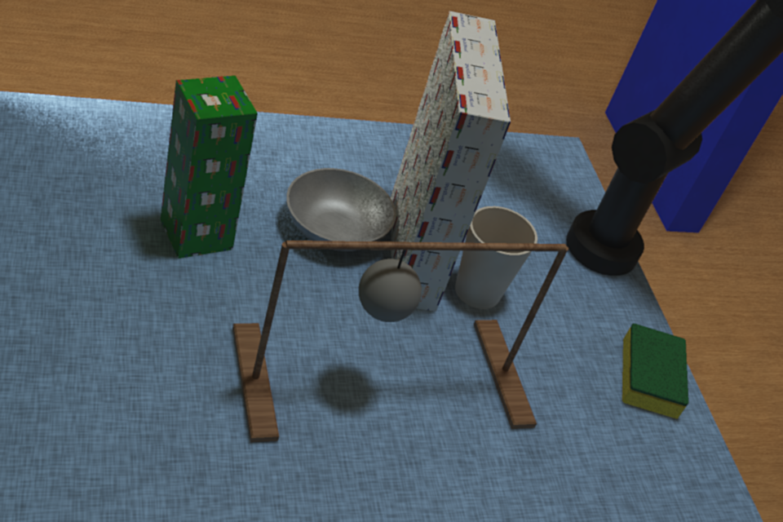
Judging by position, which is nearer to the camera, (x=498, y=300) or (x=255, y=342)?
(x=255, y=342)

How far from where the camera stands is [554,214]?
1.497 metres

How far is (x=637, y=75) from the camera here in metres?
3.038

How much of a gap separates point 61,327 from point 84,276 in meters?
0.082

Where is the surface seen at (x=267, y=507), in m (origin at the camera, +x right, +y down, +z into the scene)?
(-0.126, 0.250, 1.042)

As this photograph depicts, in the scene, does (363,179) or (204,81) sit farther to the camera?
(363,179)

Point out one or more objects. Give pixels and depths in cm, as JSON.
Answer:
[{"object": "box", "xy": [206, 164], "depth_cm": 116.5}]

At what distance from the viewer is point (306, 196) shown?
1.369 meters

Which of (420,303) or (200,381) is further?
(420,303)

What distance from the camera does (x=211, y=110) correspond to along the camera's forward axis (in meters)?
1.128

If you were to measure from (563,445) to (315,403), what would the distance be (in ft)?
0.957

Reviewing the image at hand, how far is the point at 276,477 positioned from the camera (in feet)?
3.510

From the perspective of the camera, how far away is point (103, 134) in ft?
4.552

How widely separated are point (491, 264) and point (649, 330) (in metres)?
0.234

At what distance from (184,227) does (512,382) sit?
43.1 centimetres

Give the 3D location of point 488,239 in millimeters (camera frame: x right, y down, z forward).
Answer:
(125, -28, 1324)

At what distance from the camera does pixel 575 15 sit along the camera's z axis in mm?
3638

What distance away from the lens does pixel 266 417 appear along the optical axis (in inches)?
43.56
